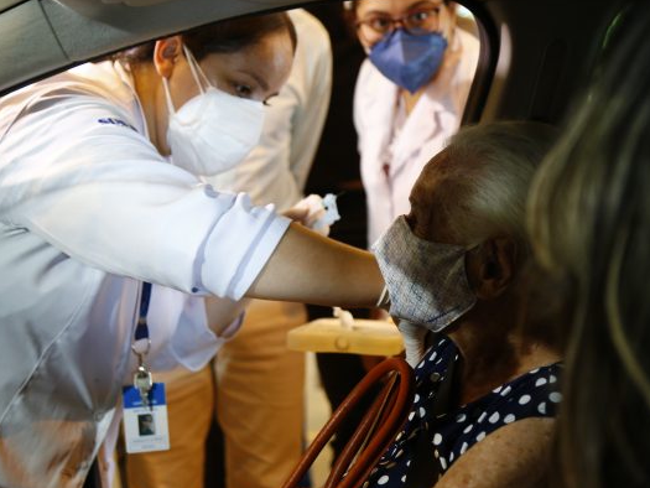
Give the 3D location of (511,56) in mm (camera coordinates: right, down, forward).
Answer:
(303, -304, 1725)

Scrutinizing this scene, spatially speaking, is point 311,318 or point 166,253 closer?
point 166,253

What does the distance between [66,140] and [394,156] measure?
5.88 feet

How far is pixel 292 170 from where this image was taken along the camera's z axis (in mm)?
3485

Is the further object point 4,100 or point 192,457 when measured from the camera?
point 192,457

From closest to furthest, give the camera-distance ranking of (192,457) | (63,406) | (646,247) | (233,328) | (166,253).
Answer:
(646,247), (166,253), (63,406), (233,328), (192,457)

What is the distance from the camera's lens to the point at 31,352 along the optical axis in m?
1.73

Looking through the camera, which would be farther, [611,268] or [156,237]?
[156,237]

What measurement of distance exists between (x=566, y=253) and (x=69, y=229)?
3.10ft

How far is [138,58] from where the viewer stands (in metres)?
1.84

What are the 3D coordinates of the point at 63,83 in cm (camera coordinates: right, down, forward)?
(-41, -25, 166)

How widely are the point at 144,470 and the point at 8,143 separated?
1.97 meters

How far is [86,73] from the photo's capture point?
1758 mm

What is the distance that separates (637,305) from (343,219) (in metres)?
2.29

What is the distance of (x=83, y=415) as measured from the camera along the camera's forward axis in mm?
1897

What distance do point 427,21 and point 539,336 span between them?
1652 millimetres

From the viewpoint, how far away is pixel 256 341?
3341 mm

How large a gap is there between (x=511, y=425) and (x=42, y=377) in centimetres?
84

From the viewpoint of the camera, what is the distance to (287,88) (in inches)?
130

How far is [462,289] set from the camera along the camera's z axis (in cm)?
151

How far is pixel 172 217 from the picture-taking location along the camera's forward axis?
1.43 meters

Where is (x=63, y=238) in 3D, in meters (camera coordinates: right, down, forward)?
(-0.38, -0.01, 1.54)

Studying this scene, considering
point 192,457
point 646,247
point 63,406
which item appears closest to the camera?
point 646,247
